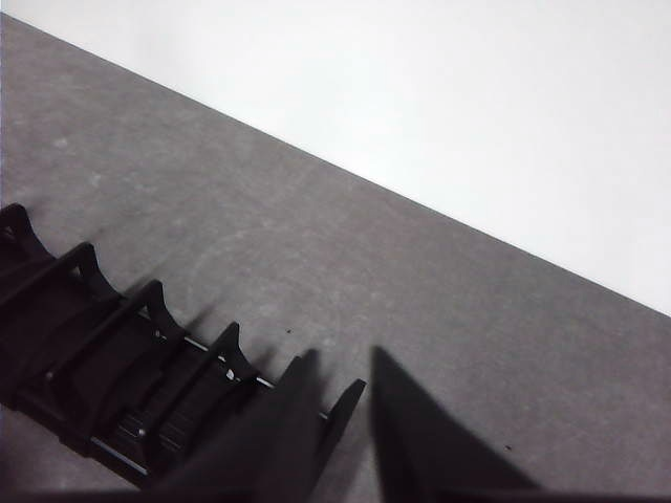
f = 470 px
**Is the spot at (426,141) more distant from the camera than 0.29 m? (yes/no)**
yes

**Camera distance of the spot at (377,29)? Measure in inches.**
21.6 in

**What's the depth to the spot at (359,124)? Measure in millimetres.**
628 mm

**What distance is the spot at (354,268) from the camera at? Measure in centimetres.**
53.9 cm

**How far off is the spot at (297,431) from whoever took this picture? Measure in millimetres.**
89 mm

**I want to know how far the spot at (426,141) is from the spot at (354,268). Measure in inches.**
7.7 in

